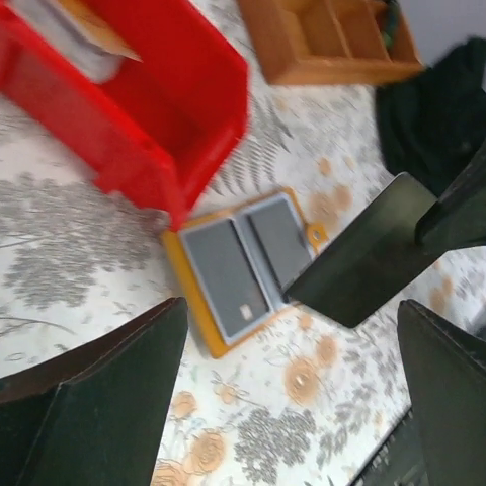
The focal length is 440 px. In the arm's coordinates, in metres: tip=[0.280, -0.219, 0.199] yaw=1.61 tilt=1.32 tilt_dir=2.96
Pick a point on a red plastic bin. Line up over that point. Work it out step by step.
Red plastic bin: at (128, 134)
Where the gripper would land: (102, 354)
Offset right in the picture ≈ -0.032 m, after correcting for the viewing angle (in raw pixels, the point is right of the landing spot)
Offset up in the picture ≈ 0.111 m
Picture right, in the arm's axes = (cos(yaw), sin(yaw)) = (cos(1.61), sin(1.61)) = (-0.039, 0.999)
Picture up, in the arm's axes = (-sin(yaw), cos(yaw)) = (-0.999, -0.039)
Move = offset right × picture right + offset up × picture up = -0.032 × (-0.039, 0.999) + 0.111 × (-0.999, -0.039) = (-0.110, -0.036) m
New position = tip + move = (0.280, -0.219) + (-0.110, -0.036) = (0.170, -0.255) m
Distance to move = √((-0.110)² + (-0.036)²) = 0.116 m
Lined up before the move (within 0.02 m)? 0.116 ≥ 0.02, so no
